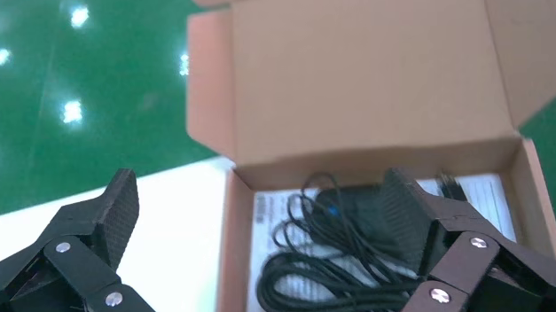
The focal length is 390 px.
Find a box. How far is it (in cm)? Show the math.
Pixel: (383, 49)
Endpoints: (207, 146), (550, 100)
Apparent size = √((550 - 207)² + (146 - 100)²) = 346 px
Real size ≈ 25.4 cm
Depth = focal length · real size / apparent size = 390 · 25.4 / 346 = 28.6 cm
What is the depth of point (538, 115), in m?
0.335
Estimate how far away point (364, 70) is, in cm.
31.7
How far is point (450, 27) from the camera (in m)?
0.296
